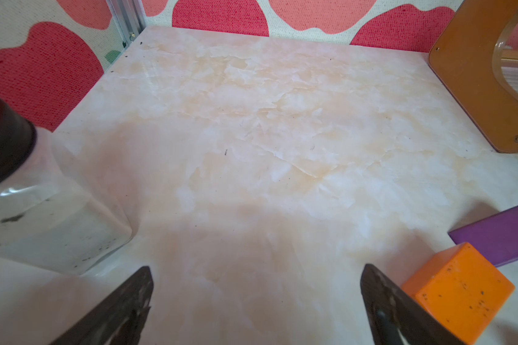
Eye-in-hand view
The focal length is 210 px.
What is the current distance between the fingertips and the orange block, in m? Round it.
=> 0.13 metres.
